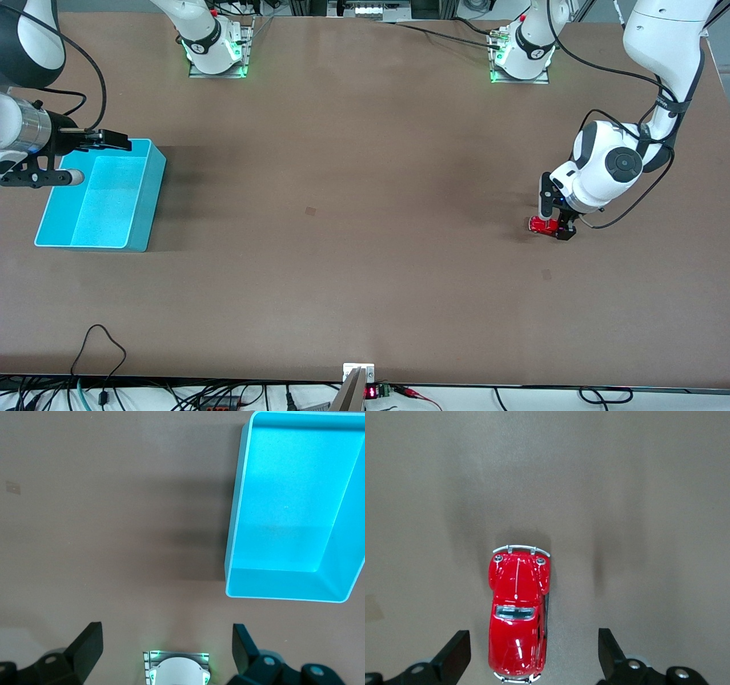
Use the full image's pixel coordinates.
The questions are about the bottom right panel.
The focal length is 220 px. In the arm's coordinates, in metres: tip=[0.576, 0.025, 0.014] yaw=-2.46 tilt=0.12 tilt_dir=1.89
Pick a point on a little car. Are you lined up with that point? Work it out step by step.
Little car: pixel (516, 617)
Going straight down, the gripper lands at: (535, 633)
Gap right in the picture: about -0.011 m
Gap up in the picture: about 0.020 m
Picture right, in the arm's axes = (cos(yaw), sin(yaw)) = (cos(-2.46), sin(-2.46)) = (-0.777, -0.630)
Picture up, in the arm's axes = (-sin(yaw), cos(yaw)) = (0.630, -0.777)
Move = gap right * picture right + gap up * picture up = -0.011 * (-0.777, -0.630) + 0.020 * (0.630, -0.777) = (0.021, -0.009) m
New position = tip + move = (0.576, 0.025) + (0.021, -0.009) = (0.597, 0.016) m
Length of the move = sqrt(0.021^2 + (-0.009)^2) = 0.023 m
Lined up (within 0.02 m)? 0.023 >= 0.02, so no
